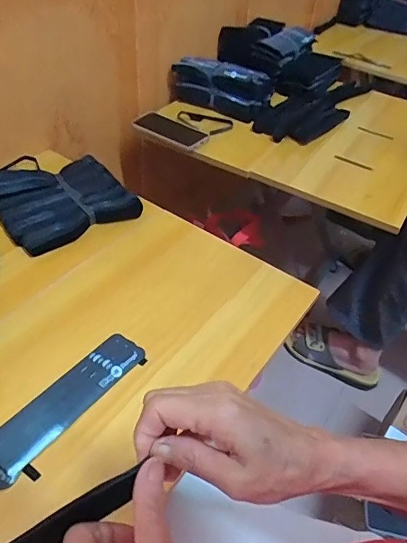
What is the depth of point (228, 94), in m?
0.964
